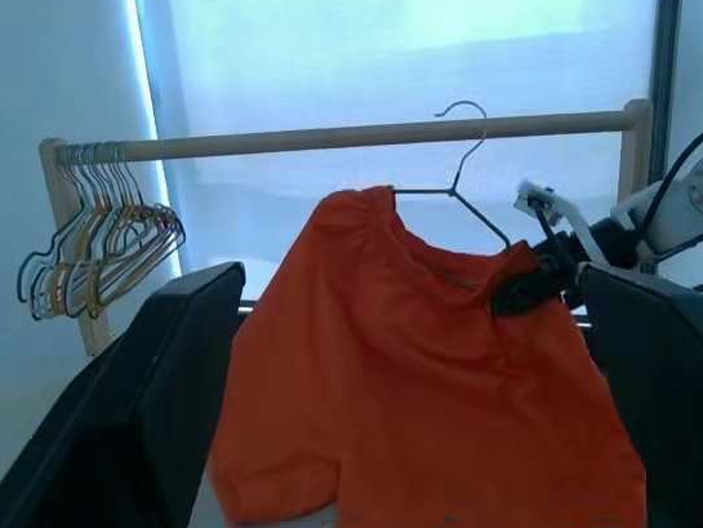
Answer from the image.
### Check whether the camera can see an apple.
No.

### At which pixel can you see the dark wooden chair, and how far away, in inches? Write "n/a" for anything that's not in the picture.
n/a

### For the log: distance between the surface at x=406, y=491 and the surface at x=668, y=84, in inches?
About 49.2 inches.

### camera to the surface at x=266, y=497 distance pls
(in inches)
About 16.9 inches.

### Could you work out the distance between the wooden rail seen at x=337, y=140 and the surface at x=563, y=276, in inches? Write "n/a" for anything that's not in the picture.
About 14.4 inches.

